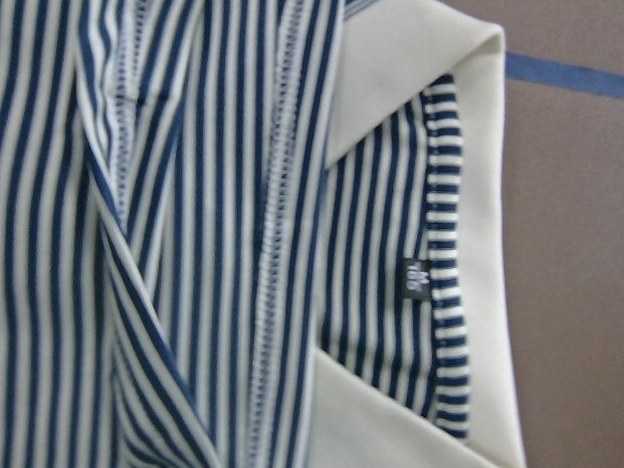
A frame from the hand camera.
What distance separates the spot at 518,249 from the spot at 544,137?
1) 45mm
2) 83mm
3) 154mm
1) 45mm
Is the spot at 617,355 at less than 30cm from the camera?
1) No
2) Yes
2) Yes
